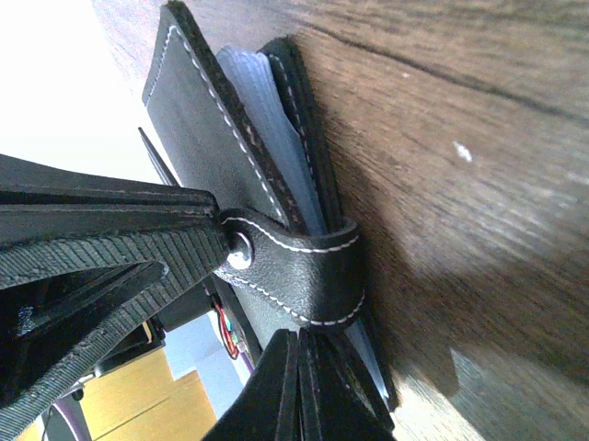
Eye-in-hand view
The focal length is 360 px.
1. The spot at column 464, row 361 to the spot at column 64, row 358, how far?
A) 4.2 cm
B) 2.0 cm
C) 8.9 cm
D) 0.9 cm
C) 8.9 cm
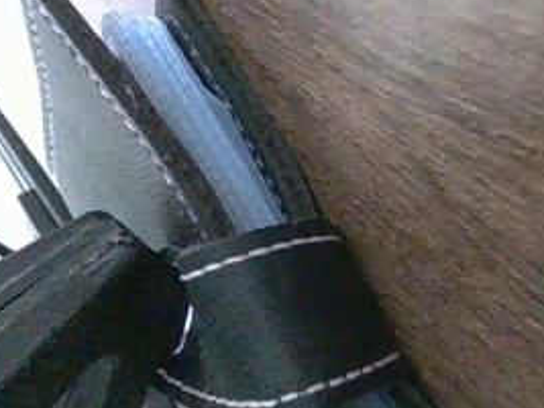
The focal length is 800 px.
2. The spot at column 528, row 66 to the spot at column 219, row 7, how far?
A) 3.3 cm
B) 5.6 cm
B) 5.6 cm
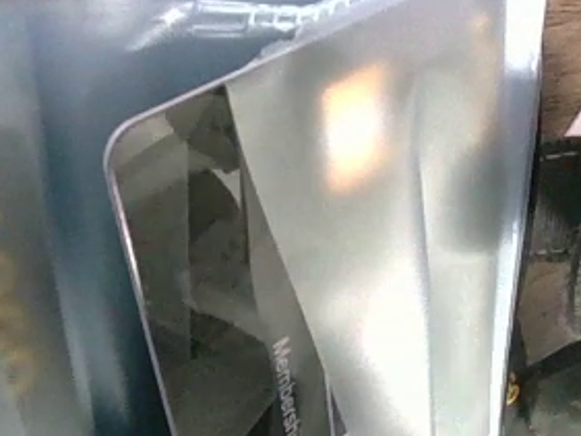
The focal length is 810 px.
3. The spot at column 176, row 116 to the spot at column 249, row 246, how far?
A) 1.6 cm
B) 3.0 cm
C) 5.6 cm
A) 1.6 cm
